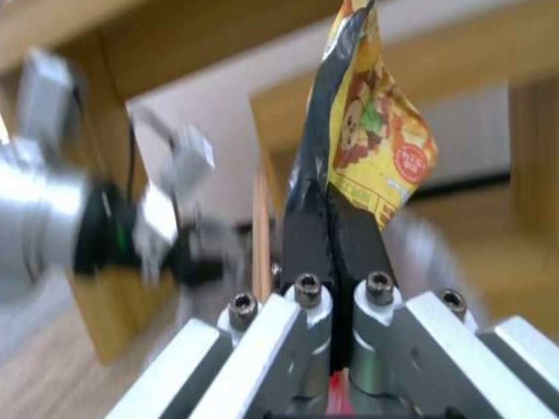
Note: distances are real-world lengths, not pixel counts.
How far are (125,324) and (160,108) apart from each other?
0.726 meters

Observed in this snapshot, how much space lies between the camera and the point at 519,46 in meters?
0.493

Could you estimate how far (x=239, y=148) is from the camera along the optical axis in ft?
4.628

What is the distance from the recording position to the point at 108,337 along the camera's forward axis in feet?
3.417

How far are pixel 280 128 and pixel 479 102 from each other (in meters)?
0.840

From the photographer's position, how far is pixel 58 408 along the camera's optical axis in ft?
3.171

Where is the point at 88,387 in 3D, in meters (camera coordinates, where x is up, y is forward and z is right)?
(-0.406, 1.000, -0.579)

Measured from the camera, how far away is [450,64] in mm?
530

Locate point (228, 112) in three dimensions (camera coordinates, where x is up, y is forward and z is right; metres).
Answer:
(0.311, 1.375, -0.215)

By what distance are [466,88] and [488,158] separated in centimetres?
75.8

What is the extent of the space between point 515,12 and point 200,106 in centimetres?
117.0

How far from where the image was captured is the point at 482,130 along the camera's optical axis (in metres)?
1.119

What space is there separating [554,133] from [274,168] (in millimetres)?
554

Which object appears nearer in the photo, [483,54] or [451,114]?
[483,54]

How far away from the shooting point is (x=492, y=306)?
24.88 inches

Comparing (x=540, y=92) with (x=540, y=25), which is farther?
(x=540, y=92)

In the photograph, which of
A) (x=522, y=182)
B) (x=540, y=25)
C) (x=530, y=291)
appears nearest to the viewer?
(x=540, y=25)

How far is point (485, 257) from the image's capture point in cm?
70.1

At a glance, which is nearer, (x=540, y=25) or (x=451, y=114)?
(x=540, y=25)

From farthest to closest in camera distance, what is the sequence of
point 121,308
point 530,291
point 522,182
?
point 121,308, point 522,182, point 530,291

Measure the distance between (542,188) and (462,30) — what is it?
14.62 inches

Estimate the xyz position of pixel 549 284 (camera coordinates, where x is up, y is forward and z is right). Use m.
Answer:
(-0.109, 0.589, 0.519)

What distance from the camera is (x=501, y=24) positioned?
49.3 centimetres
